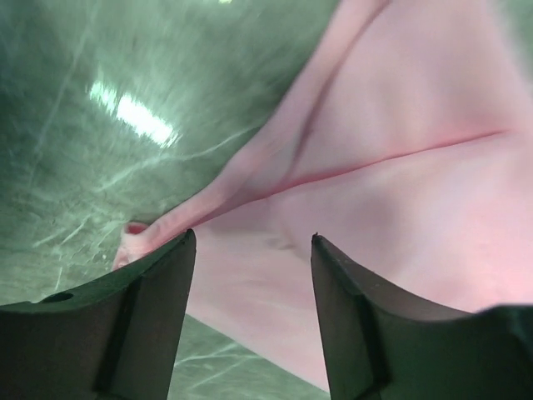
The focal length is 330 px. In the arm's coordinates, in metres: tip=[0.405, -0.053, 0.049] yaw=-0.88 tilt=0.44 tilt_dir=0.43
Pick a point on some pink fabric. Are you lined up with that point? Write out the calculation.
Pink fabric: pixel (395, 149)
Where the gripper would land: (246, 201)
Error right in the picture ~ 0.081 m
Error up in the picture ~ 0.029 m
Picture right, in the arm's axes = (cos(yaw), sin(yaw)) = (cos(-0.88), sin(-0.88)) = (0.637, -0.771)
Picture up, in the arm's axes = (-sin(yaw), cos(yaw)) = (0.771, 0.637)
Move = error right * picture right + error up * picture up = 0.081 * (0.637, -0.771) + 0.029 * (0.771, 0.637) = (0.074, -0.044) m
Goal = tip + move = (0.405, -0.053) + (0.074, -0.044) = (0.479, -0.097) m
Distance to move = sqrt(0.074**2 + (-0.044)**2) = 0.086 m
Lined up (within 0.02 m)? 0.086 >= 0.02, so no
